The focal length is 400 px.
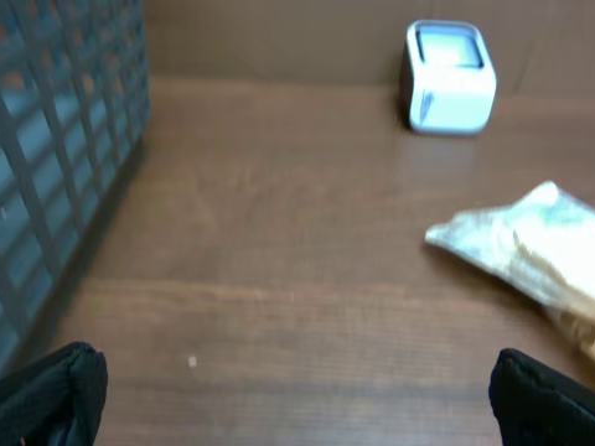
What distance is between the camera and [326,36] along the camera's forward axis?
53.5 centimetres

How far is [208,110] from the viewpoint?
0.491 m

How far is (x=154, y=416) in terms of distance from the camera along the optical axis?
0.685 ft

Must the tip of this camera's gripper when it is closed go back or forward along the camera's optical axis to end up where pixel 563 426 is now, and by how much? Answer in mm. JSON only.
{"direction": "back", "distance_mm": 24}

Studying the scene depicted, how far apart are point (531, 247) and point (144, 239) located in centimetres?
27.3

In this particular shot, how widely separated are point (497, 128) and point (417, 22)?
0.161 m

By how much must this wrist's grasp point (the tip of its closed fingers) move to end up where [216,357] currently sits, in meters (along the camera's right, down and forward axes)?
(-0.047, 0.045, 0.141)

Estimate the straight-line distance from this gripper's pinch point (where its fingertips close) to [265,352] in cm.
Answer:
15.2

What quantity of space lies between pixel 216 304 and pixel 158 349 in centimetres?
4.6

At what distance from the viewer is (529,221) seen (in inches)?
10.74

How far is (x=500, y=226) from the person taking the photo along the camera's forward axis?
0.276 metres

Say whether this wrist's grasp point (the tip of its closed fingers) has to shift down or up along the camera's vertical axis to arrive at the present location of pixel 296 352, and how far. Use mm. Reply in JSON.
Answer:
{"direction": "down", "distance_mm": 44}

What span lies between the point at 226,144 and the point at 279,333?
0.243 m

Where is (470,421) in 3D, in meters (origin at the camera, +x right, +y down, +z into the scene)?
(0.092, 0.106, 0.213)

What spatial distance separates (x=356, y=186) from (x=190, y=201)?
15.2 centimetres

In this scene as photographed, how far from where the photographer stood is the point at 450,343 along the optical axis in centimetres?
24.9

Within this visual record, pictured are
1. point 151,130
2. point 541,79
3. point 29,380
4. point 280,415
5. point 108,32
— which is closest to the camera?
point 29,380

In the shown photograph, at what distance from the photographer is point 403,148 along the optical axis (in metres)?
0.437

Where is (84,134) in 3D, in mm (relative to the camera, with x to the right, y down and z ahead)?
(-127, -53, 238)

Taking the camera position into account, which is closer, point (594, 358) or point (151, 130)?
point (594, 358)

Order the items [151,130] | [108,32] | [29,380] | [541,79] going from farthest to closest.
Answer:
[541,79] → [151,130] → [108,32] → [29,380]

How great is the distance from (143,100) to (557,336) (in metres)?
0.365

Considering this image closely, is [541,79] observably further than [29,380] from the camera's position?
Yes

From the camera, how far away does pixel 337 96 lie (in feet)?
1.764

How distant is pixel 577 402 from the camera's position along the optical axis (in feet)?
0.224

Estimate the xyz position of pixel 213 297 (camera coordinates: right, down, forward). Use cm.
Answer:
(-5.6, 5.0, 27.0)
